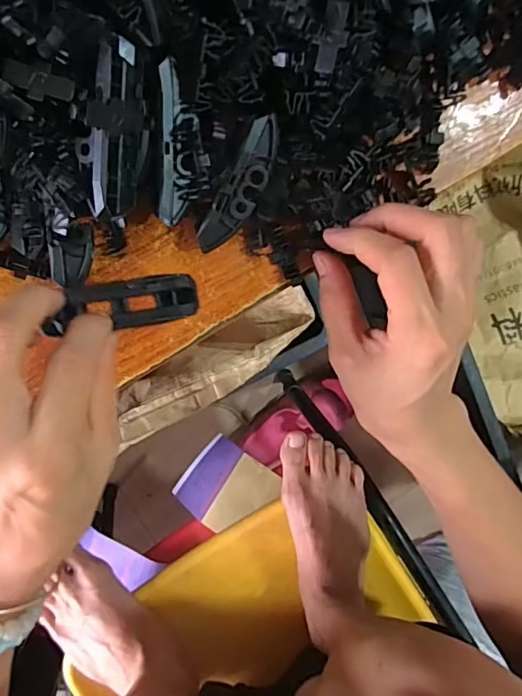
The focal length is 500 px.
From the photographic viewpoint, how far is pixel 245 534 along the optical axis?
0.499m

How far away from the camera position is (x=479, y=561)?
0.306 m

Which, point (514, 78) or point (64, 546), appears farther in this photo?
point (514, 78)

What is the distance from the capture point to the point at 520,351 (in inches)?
31.15

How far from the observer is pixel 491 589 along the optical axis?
315 mm

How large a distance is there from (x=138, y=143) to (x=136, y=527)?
0.786 m

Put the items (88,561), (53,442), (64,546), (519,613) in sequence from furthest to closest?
(88,561)
(519,613)
(64,546)
(53,442)

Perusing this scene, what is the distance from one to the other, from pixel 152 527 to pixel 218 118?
2.595ft

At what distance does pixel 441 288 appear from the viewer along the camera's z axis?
0.736 feet

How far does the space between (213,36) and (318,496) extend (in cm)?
38.3

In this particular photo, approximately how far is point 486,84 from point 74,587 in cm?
51.9

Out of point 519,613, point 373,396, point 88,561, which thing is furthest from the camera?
point 88,561

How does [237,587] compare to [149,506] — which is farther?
[149,506]

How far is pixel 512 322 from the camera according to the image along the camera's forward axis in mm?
789

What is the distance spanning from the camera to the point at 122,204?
0.708ft

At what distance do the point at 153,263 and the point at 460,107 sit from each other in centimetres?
18.3

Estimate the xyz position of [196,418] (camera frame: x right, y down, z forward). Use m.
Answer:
(-0.116, 0.122, 0.874)

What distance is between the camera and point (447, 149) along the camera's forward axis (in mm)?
268

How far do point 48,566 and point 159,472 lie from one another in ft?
2.206

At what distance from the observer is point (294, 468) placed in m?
0.473

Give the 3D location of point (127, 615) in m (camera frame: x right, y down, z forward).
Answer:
(-0.124, 0.245, 0.465)

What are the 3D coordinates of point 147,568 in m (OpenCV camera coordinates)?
(-0.130, 0.249, 0.573)

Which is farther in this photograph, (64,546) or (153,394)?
(153,394)
